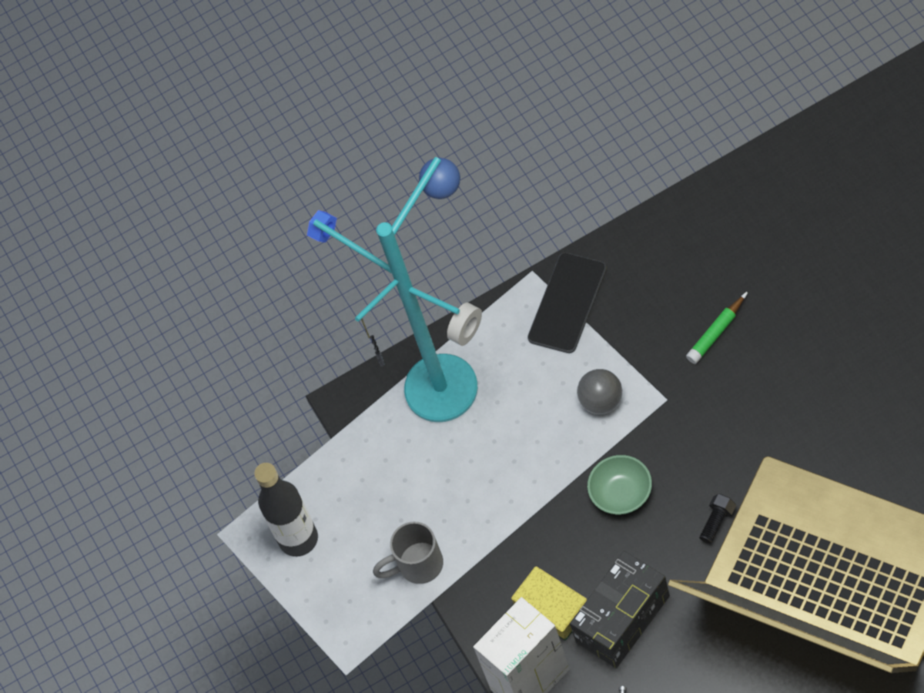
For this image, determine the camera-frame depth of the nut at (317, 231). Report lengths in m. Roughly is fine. The nut at (317, 231) sits about 4.2m away.
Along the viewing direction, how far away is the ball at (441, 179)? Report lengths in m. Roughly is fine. Approximately 4.1m.
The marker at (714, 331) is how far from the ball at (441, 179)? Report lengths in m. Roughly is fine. Looks like 0.6m.
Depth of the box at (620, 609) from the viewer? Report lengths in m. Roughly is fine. It's about 4.2m away.
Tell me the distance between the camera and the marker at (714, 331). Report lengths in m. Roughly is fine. I'd estimate 4.4m.
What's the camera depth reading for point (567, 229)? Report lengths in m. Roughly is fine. Around 5.3m.
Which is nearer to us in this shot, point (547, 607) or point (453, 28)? I'd say point (547, 607).
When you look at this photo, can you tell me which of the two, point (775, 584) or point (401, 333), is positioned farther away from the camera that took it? The more distant is point (401, 333).
